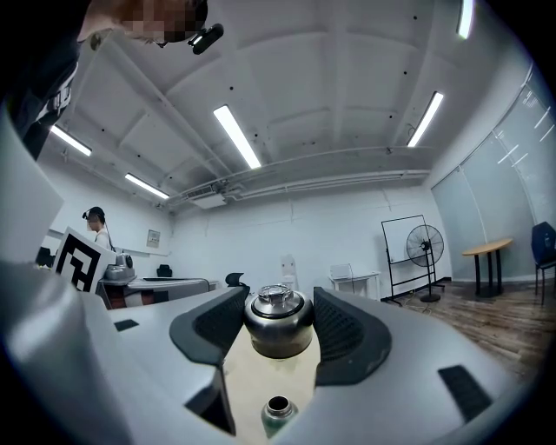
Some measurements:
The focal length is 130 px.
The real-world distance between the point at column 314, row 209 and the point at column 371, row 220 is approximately 1.35 metres.
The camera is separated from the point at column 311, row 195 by 3.13 metres.
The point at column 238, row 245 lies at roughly 3.16 metres from the camera.
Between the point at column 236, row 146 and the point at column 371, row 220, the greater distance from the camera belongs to the point at column 371, row 220.
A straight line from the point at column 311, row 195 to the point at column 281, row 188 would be 0.82 metres long.
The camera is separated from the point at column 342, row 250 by 2.59 metres.
